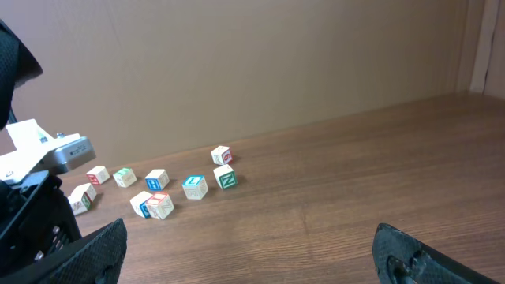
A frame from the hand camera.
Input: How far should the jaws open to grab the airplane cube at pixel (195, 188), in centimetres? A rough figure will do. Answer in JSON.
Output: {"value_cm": 4}
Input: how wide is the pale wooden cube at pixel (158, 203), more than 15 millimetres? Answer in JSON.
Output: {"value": true}
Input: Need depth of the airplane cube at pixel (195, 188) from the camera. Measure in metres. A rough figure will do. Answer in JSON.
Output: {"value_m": 0.44}
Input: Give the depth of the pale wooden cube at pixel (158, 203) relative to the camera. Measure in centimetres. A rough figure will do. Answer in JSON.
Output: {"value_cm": 41}
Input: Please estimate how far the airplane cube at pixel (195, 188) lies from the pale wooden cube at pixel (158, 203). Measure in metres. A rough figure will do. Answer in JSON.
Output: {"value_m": 0.06}
